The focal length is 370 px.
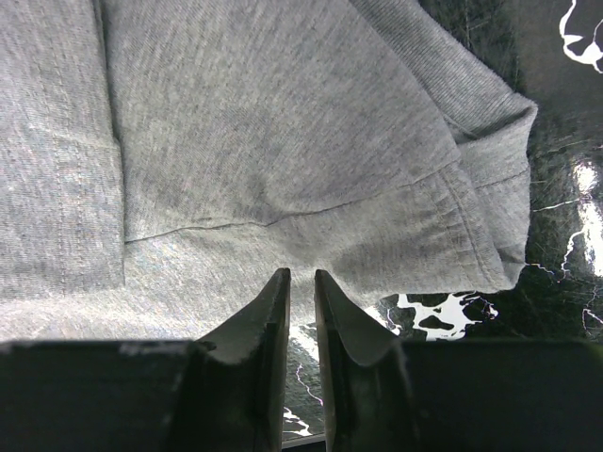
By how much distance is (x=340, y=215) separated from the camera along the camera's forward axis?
0.132 m

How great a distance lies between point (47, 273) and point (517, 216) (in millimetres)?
173

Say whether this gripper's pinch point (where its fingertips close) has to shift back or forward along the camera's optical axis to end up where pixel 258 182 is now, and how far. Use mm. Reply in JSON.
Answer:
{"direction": "back", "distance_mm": 24}

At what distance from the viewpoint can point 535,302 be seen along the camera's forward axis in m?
0.173

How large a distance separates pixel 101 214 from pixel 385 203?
0.329 feet

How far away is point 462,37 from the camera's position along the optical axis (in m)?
0.106

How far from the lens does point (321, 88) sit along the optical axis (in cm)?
10.5

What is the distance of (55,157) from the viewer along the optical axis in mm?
121

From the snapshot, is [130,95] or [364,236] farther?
[364,236]

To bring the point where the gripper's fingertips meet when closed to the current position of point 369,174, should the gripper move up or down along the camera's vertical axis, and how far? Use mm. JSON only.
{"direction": "up", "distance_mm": 37}

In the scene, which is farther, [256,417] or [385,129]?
[385,129]

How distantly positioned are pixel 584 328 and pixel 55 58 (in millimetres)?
244

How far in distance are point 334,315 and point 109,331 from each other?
0.143m

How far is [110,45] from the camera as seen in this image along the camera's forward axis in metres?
0.102

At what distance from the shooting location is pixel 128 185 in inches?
5.11

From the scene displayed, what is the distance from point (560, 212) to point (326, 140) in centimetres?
9.8

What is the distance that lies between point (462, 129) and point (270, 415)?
100mm

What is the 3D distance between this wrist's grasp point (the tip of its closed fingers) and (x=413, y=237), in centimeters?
4.7

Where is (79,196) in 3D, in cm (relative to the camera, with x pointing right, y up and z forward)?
(-7.8, 1.2, 12.7)

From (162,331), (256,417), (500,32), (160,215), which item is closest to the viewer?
(256,417)

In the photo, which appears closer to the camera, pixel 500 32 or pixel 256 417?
pixel 256 417

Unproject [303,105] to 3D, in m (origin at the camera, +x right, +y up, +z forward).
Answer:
(0.000, 0.037, 0.109)

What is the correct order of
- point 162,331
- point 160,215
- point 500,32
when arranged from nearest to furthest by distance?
1. point 500,32
2. point 160,215
3. point 162,331

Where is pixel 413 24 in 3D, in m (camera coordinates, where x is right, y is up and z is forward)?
(0.031, 0.059, 0.105)

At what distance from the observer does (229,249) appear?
15.0 cm

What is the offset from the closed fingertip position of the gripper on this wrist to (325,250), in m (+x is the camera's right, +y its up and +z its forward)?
(0.010, 0.012, -0.005)

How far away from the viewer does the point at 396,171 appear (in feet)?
0.389
